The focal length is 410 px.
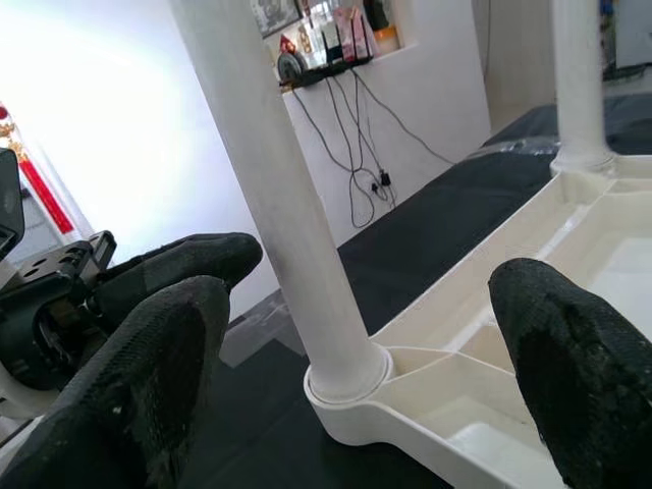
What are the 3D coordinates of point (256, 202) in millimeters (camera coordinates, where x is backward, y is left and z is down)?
(-225, 38, -20)

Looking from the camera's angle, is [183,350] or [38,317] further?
[38,317]

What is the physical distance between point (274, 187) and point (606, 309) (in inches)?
6.69

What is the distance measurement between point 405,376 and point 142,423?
0.206m

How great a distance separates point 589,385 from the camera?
0.211 feet

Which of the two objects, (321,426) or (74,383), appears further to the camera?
(321,426)

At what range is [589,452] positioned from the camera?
6.5cm

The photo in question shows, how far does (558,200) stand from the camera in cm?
41.5

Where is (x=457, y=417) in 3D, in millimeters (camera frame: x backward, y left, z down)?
(-245, -78, 106)

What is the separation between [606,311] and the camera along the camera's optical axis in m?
0.071

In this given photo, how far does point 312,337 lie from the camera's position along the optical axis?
9.66 inches

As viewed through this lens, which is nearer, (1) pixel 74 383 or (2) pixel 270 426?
(1) pixel 74 383

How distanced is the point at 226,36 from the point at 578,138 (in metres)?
0.383

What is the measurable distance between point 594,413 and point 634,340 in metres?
0.013

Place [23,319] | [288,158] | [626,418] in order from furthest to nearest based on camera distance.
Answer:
1. [288,158]
2. [23,319]
3. [626,418]

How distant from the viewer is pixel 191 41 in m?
0.201

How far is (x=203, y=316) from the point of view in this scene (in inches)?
3.26

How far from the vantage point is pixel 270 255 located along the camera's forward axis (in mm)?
237

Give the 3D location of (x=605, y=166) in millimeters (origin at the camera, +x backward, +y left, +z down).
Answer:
(-409, -277, -72)

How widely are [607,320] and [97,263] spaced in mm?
208

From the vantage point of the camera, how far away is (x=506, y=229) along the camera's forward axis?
0.359 m

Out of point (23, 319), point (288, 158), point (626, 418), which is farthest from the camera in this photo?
point (288, 158)
